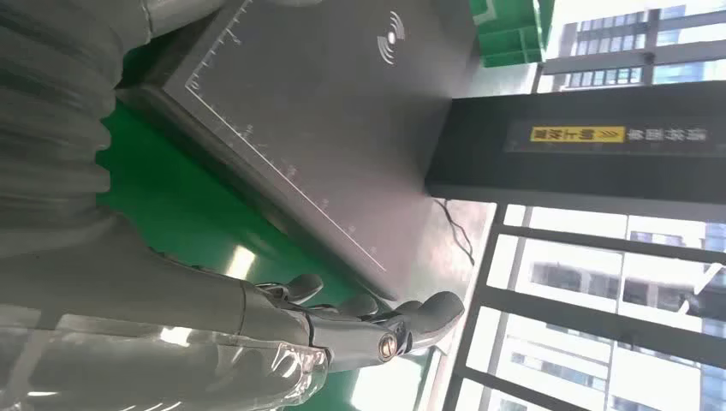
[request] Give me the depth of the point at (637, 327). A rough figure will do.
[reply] Roughly 2.36 meters.
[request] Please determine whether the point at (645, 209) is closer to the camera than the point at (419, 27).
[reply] Yes.
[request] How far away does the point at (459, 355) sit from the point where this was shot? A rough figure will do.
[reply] 2.83 meters.
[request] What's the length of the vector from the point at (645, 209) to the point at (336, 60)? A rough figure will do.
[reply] ~0.33 meters
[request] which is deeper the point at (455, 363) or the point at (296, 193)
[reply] Probably the point at (455, 363).
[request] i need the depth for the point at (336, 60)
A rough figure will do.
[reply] 0.32 meters or so.
